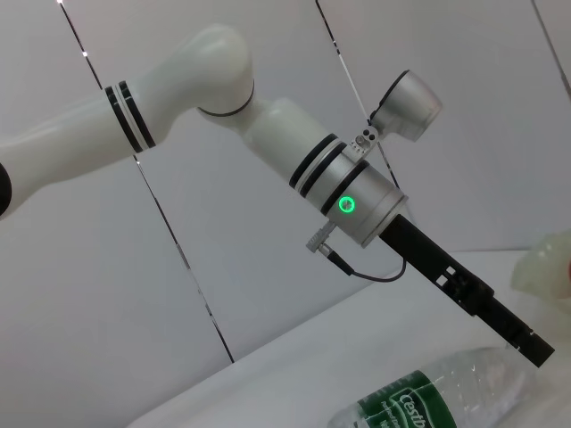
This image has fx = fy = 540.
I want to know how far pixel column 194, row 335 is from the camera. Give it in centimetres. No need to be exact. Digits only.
91
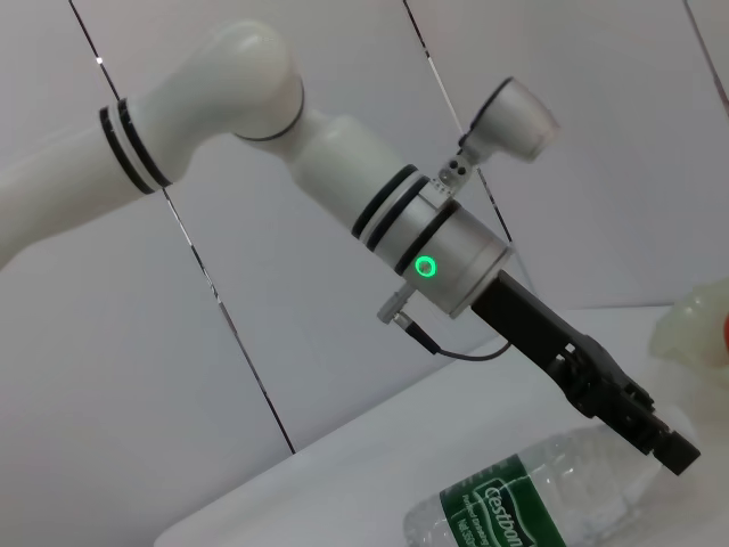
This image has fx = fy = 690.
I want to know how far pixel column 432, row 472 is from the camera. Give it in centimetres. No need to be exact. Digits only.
64
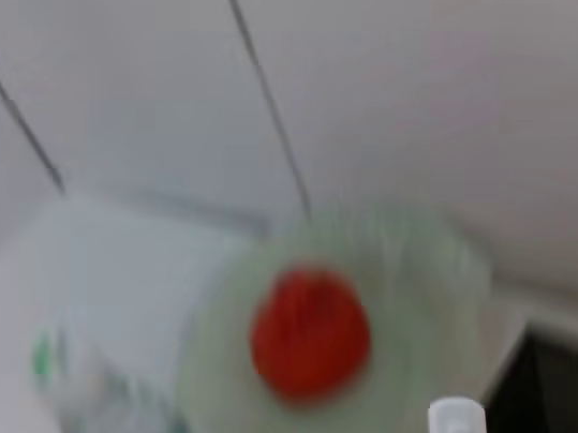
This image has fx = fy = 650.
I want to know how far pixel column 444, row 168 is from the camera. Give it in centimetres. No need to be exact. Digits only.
46
